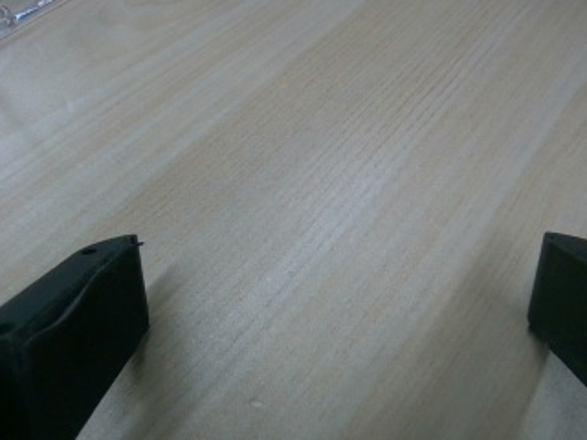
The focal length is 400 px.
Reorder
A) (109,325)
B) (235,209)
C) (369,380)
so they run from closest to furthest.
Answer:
(109,325)
(369,380)
(235,209)

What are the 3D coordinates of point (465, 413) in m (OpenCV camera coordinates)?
(0.040, 0.046, 0.092)

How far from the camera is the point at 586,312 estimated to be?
0.237ft

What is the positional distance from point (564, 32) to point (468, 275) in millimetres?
113

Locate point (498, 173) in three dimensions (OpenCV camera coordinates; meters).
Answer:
(0.063, -0.015, 0.121)

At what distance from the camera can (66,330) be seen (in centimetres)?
6.4

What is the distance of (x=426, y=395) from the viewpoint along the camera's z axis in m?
0.094

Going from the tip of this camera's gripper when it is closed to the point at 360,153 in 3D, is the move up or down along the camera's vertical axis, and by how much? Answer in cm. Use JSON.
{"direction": "up", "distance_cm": 2.9}

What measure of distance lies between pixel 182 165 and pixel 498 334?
10.1 cm

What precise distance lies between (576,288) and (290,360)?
64mm

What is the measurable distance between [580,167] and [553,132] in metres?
0.015

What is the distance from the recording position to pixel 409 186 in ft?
0.392

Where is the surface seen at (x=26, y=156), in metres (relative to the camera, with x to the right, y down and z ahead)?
(-0.083, -0.020, 0.126)

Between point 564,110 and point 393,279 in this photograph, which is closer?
point 393,279

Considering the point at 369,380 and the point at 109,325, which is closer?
the point at 109,325

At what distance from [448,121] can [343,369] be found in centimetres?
8.6

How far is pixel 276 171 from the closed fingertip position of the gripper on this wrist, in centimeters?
3.1

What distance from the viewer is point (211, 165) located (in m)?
0.124

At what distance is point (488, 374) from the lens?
9.5cm

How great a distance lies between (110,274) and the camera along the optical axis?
0.249ft

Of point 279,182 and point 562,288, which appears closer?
point 562,288

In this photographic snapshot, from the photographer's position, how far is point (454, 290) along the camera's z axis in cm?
10.5

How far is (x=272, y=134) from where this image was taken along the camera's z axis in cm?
12.9

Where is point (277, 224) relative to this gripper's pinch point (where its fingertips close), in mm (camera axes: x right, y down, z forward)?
(-18, -6, 1)

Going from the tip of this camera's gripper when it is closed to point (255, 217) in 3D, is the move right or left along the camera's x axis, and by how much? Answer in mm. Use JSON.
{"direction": "left", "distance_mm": 24}

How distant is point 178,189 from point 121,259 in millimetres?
44

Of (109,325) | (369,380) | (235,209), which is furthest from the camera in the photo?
(235,209)
